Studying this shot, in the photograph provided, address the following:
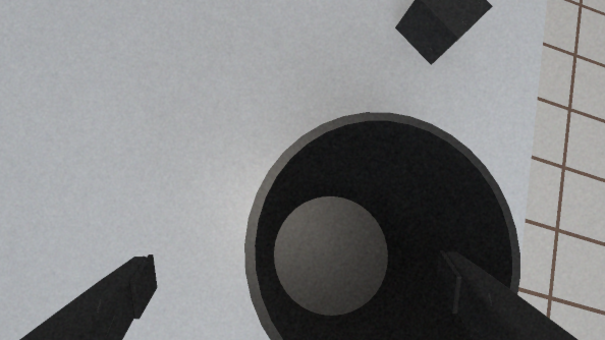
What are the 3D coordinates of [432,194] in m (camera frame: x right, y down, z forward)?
(0.052, 0.010, 0.166)

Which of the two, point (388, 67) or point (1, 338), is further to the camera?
point (388, 67)

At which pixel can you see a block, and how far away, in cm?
(441, 19), 21.2 cm

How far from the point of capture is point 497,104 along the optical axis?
0.242m

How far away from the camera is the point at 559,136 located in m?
0.246

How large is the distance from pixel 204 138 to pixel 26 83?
85 mm

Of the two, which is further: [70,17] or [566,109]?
[566,109]

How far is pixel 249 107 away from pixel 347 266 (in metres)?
0.094

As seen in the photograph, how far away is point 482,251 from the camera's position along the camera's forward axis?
0.148m

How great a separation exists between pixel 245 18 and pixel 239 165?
3.19 inches

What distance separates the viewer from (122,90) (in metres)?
0.208

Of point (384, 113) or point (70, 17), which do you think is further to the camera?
point (70, 17)

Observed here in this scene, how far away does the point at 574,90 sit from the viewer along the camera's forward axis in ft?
0.837

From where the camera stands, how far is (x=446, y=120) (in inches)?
9.23

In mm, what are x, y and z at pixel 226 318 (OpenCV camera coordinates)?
(-35, 68, 193)

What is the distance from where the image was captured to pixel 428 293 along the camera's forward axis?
6.65 inches

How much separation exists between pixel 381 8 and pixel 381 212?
12.1 cm

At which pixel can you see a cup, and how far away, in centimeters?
(373, 238), 20.9 centimeters

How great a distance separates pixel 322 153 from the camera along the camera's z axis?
0.151 meters
